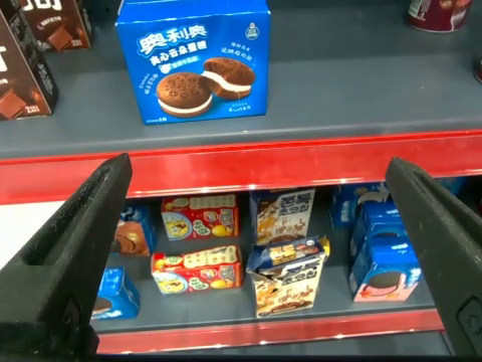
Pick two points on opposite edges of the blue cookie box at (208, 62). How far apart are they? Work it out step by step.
Actual span: about 10.8 cm
Edges: (127, 62), (268, 62)
Span in pixels = 268 - 127 = 141 px
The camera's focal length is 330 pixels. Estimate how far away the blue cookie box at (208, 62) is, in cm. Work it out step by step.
Depth = focal length * actual span / span in pixels = 330 * 10.8 / 141 = 25.3 cm
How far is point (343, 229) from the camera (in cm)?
68.1
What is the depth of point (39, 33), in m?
0.384
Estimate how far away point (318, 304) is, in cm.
58.6
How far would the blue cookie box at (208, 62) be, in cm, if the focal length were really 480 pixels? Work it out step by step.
Depth = focal length * actual span / span in pixels = 480 * 10.8 / 141 = 36.8 cm
